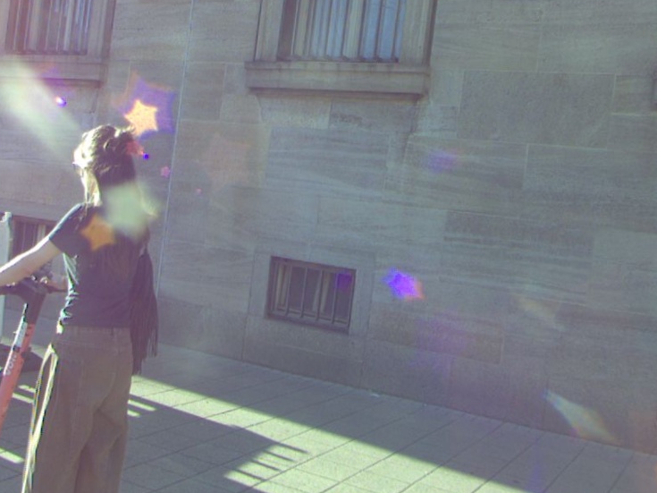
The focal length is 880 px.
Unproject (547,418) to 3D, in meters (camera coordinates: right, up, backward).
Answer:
(1.57, -1.20, -6.72)

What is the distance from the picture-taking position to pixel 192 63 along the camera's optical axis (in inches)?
322

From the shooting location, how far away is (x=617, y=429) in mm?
6548

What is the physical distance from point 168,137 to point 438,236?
2.79 meters

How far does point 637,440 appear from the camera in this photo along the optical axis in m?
6.51

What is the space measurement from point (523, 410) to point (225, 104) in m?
3.61

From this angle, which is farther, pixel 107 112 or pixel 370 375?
pixel 107 112

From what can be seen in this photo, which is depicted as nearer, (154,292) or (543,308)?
(154,292)

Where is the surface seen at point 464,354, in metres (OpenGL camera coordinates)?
(1.02, -0.81, -7.03)

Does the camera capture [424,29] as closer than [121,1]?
Yes

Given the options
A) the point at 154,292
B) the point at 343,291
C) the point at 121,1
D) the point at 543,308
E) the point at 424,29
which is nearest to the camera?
the point at 154,292

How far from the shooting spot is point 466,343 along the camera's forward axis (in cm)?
704

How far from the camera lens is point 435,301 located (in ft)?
23.5

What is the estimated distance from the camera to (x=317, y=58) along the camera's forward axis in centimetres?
792

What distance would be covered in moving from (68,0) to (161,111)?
1858mm

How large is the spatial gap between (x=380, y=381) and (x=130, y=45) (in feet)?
13.0

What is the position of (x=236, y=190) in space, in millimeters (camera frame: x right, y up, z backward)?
(-851, 497, -7954)

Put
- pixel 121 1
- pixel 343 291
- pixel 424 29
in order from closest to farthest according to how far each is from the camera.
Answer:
1. pixel 424 29
2. pixel 343 291
3. pixel 121 1

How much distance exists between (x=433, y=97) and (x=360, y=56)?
28.9 inches

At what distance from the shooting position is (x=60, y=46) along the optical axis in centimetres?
884

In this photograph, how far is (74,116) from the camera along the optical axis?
879 cm

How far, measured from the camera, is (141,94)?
8.42 m

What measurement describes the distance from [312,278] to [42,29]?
158 inches
